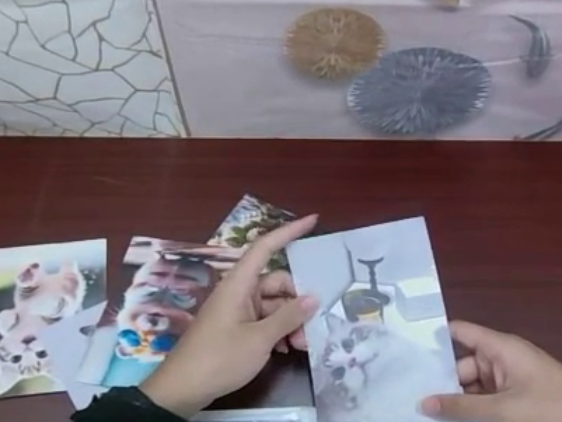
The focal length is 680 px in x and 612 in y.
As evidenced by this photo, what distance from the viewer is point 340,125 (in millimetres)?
645

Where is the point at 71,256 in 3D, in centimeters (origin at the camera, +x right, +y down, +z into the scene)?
(-18.1, 4.4, 58.9)

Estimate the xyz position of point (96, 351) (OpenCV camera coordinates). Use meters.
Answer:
(-0.146, 0.124, 0.530)

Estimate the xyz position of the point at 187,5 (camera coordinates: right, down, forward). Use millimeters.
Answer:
(-71, -173, 535)

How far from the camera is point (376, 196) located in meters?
0.633

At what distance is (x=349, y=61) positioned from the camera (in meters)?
0.569

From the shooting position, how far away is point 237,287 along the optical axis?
0.451 m

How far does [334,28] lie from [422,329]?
26.4cm

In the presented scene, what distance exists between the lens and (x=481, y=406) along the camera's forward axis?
1.337 feet

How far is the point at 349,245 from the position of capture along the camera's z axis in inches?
18.83

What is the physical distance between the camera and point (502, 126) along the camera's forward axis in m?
0.635

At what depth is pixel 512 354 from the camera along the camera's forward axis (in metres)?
0.410

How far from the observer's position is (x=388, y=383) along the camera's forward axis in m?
0.453

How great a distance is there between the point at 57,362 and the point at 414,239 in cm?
29.5
